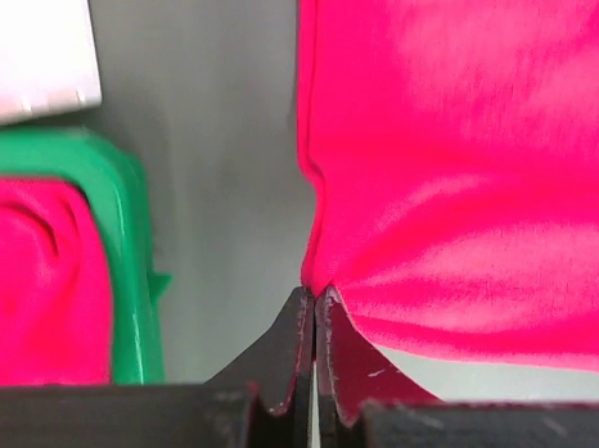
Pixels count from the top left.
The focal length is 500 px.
Question: From this vantage point, how far off is the surface at (584,358)?
Options: 21 centimetres | 59 centimetres | 36 centimetres
Answer: 21 centimetres

Question: I'd like the distance from the camera to the surface at (203,353).
Options: 13 centimetres | 23 centimetres
Answer: 23 centimetres

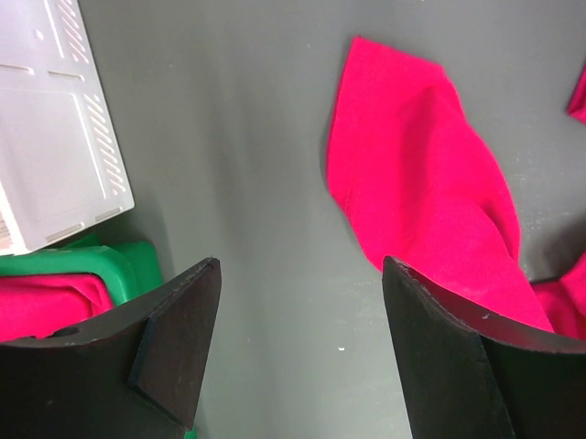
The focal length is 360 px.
Question: From this vantage point, how far off is the surface at (395,86)?
Options: 20 centimetres | 44 centimetres | 94 centimetres | 9 centimetres
Answer: 20 centimetres

Question: I'd like the distance from the camera to the surface at (115,217).
Options: 16 centimetres | 25 centimetres
Answer: 25 centimetres

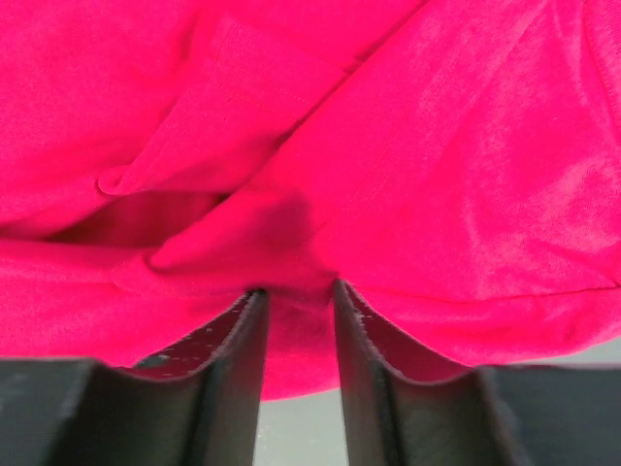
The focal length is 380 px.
Question: From this vantage point, how far off is the surface at (511,74)?
Options: 5 centimetres | 14 centimetres | 8 centimetres
Answer: 14 centimetres

Question: I'd like the distance from the camera to the surface at (71,314).
Options: 28 centimetres | 13 centimetres
Answer: 13 centimetres

